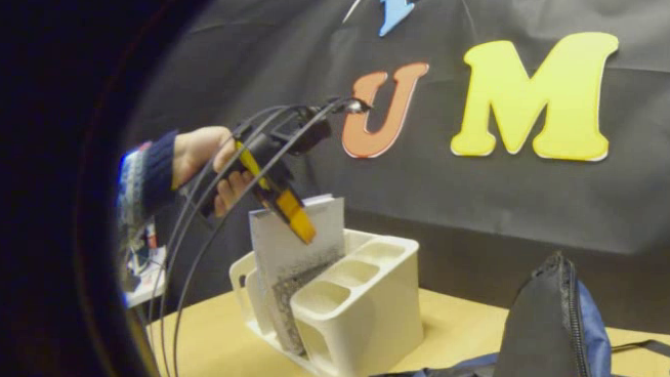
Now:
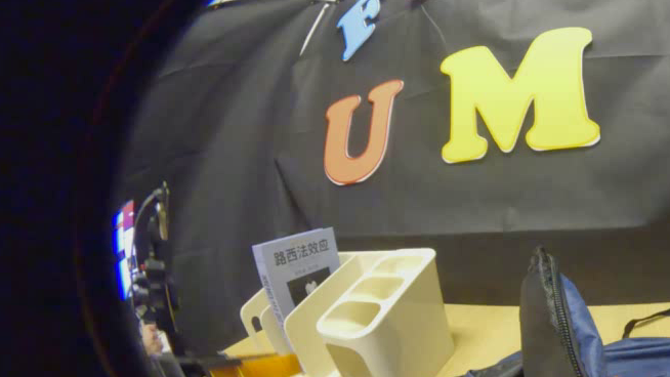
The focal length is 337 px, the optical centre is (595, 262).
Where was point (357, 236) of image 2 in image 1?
[361, 210]
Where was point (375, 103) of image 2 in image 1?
[399, 83]
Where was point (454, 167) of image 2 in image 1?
[460, 160]
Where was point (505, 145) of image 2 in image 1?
[512, 147]
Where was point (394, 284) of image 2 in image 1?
[371, 271]
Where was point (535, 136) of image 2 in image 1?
[542, 142]
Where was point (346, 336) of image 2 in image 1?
[314, 316]
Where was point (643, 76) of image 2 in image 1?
[665, 94]
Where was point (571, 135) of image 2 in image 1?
[578, 147]
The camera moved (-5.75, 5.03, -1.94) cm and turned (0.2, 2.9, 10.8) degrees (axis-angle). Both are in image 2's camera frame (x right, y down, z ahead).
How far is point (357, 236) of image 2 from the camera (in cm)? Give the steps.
In image 1: (361, 210)
Lens distortion: too large to triangulate
Depth by eye ~ 72.2 cm
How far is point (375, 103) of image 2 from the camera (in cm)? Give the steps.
In image 1: (399, 83)
Lens distortion: too large to triangulate
Depth by eye ~ 63.9 cm
